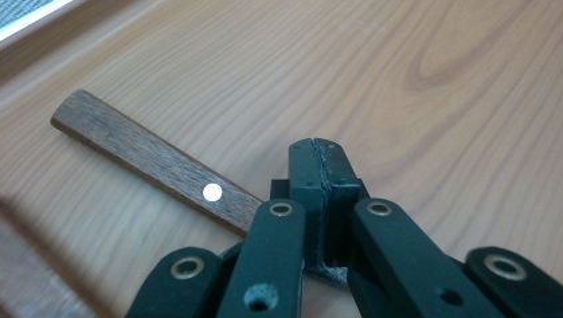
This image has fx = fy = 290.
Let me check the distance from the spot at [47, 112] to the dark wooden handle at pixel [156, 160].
48 millimetres.
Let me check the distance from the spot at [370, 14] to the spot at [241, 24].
68 millimetres.
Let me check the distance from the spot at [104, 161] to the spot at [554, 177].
193 millimetres.
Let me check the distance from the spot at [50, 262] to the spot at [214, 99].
77 millimetres.
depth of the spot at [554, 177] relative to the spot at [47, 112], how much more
25 millimetres.
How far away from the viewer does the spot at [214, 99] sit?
121 millimetres.
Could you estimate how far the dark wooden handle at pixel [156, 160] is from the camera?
103 millimetres.
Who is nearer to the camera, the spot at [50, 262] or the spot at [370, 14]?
The spot at [50, 262].
